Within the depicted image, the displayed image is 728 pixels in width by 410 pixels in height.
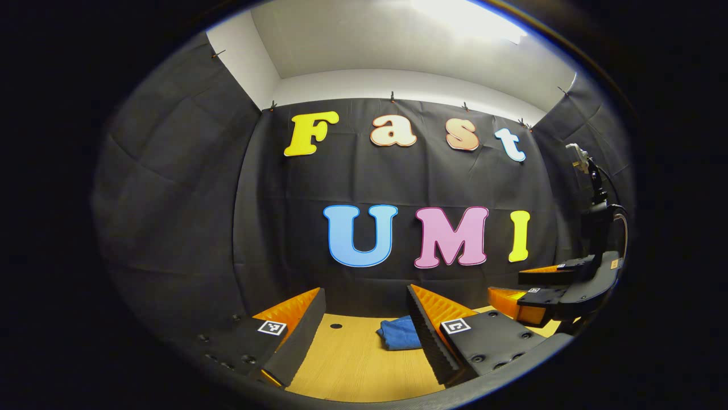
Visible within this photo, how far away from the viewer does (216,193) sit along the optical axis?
580 millimetres

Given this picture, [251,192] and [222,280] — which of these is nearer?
[222,280]

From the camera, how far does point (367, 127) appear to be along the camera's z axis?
0.766 metres

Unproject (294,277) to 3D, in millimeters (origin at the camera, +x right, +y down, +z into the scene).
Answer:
(-321, 349, 753)

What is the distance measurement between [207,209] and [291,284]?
0.538 metres

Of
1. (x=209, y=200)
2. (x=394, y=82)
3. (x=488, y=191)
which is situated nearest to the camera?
(x=209, y=200)

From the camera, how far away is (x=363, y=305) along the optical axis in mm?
717

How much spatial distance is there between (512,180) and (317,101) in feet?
3.712

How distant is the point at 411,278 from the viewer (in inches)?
27.64

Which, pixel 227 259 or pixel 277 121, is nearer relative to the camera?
pixel 227 259

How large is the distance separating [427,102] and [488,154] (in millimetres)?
441

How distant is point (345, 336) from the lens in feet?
1.729

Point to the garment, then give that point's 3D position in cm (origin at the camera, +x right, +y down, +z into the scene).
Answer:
(401, 333), at (13.2, 48.6, 49.2)

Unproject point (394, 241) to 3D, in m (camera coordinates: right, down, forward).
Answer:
(0.126, 0.142, 0.721)

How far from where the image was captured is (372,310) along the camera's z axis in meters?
0.711

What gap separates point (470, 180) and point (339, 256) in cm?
67.9

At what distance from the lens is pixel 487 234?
2.247 ft

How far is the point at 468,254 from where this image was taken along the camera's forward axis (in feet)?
2.240
